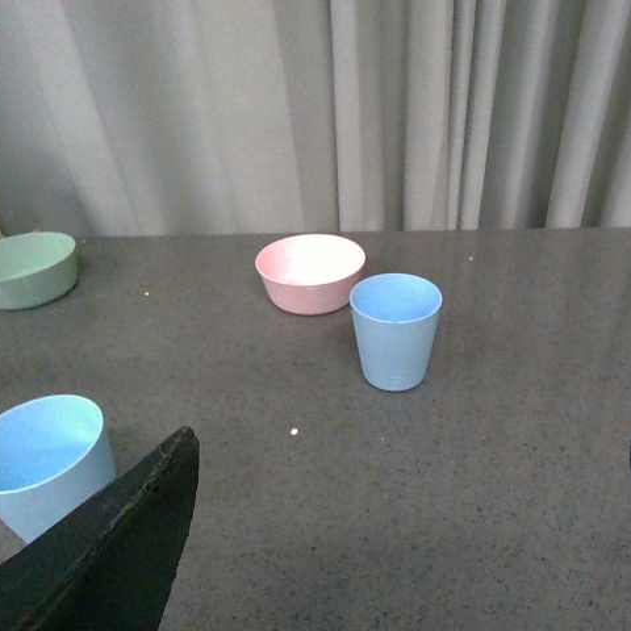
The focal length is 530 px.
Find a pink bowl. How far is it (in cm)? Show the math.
Position in the image: (309, 272)
Endpoints: (259, 274), (360, 274)
Apparent size = 360 - 259 = 101 px
Actual size: about 11.2 cm
Distance = focal length * actual size / apparent size = 530 * 11.2 / 101 = 58.8 cm
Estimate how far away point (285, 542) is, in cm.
33.3
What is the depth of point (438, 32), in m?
0.57
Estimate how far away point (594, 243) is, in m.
0.70
